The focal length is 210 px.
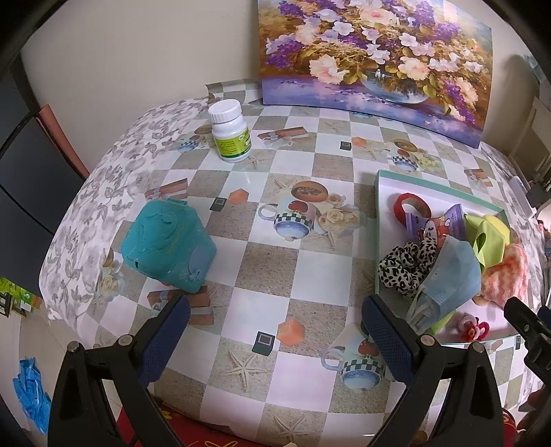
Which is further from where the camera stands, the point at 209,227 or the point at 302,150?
the point at 302,150

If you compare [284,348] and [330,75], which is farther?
[330,75]

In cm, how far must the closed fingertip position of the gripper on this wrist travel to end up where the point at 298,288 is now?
10.7

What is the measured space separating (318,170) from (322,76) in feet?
0.837

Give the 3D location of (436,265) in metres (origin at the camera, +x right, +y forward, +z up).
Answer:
(0.158, 0.161, -0.029)

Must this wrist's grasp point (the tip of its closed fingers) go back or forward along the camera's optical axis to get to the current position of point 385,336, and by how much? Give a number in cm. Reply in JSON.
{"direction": "back", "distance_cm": 5.3}

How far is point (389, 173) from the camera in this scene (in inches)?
10.41

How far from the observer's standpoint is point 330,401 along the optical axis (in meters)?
0.165

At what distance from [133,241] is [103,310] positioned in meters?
0.172

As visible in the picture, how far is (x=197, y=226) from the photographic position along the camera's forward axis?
20.0 cm

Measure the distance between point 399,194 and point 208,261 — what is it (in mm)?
285

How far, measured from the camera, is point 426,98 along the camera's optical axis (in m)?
0.309

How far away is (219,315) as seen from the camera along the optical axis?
0.224 meters

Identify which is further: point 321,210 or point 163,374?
point 321,210

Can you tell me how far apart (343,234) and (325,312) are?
101mm

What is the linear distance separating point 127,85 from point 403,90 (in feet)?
2.928

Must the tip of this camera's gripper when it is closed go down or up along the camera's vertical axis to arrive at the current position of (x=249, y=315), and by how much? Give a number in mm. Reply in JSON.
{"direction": "down", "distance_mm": 54}

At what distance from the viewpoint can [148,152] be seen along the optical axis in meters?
0.408

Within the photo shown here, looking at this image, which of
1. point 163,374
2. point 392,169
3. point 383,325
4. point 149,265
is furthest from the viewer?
point 392,169

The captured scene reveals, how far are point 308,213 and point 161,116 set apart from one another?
1.874ft

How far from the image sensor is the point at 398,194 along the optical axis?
27.4 centimetres

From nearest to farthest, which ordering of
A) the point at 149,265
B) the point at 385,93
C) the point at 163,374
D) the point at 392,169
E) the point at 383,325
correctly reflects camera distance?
the point at 383,325
the point at 149,265
the point at 163,374
the point at 392,169
the point at 385,93

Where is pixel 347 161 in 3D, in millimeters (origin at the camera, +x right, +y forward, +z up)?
(120, 319, 124)

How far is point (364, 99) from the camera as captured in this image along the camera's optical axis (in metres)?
0.368

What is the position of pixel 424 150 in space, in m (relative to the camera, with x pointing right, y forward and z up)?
(0.302, 0.322, 0.173)

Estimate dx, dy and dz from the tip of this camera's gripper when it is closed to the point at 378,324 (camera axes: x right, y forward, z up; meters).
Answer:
(0.050, -0.044, -0.008)

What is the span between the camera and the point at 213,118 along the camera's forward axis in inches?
10.48
